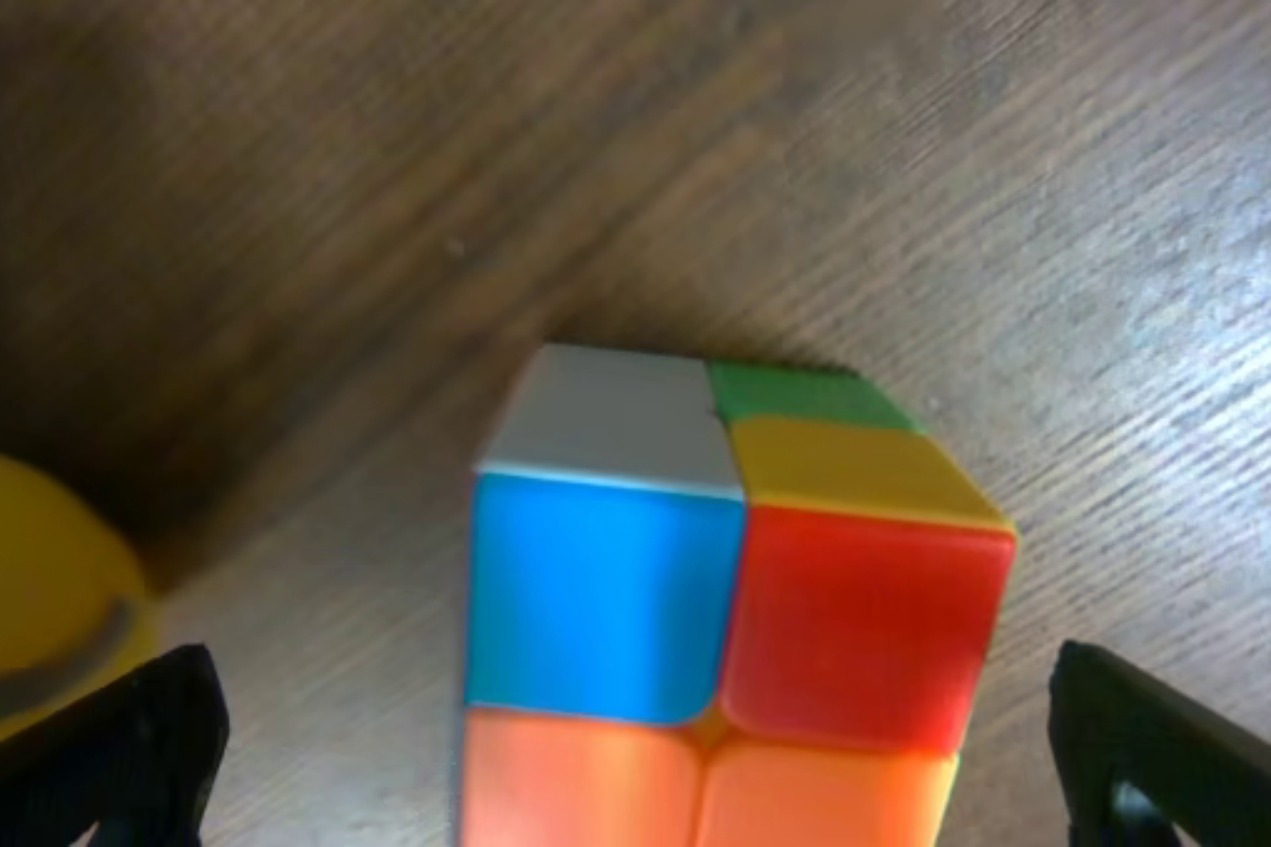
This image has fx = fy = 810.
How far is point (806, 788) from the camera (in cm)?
8.0
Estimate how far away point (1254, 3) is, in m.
0.10
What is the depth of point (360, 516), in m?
0.13
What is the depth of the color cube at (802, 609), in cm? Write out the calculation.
Actual span ≈ 4.8 cm
Edge pixels: (473, 593), (993, 619)
Apparent span = √((993 − 473)² + (619 − 593)²) = 521 px
Distance = focal length × actual span ÷ apparent span = 810 × 4.8 ÷ 521 = 7.5 cm
